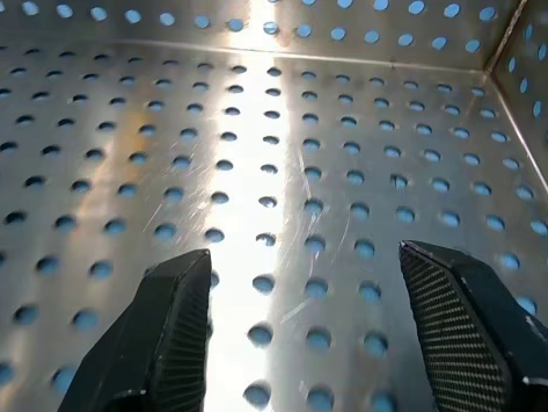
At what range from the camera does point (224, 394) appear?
0.12 m

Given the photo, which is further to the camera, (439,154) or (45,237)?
(439,154)

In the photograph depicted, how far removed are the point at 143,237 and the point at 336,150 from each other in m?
0.08

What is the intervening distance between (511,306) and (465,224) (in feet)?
0.34

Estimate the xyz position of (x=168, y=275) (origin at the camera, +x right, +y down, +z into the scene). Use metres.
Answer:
(-0.019, 0.013, 0.083)

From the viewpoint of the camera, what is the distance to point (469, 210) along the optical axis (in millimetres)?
174

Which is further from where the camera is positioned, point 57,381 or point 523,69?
point 523,69

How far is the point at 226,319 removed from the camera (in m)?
0.14

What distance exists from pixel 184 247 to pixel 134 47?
4.66 inches

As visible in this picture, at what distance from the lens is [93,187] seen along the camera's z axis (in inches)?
6.38

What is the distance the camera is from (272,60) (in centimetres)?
22.0

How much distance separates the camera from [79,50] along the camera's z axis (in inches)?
8.34

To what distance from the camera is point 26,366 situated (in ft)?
0.41

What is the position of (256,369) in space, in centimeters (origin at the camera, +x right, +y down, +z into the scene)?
(-0.5, 4.6, 12.7)

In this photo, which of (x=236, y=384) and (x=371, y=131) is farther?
(x=371, y=131)

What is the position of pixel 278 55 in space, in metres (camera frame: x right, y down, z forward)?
(0.002, -0.074, 0.223)

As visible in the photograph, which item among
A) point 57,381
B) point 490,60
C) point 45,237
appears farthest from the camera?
point 490,60

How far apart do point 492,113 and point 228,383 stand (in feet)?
0.57

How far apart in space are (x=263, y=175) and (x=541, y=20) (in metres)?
0.14

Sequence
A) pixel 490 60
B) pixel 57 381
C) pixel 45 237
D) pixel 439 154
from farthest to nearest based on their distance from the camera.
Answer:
pixel 490 60, pixel 439 154, pixel 45 237, pixel 57 381

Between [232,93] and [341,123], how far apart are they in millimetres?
50

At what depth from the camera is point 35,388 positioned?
12.1cm

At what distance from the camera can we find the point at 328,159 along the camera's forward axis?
0.18 meters
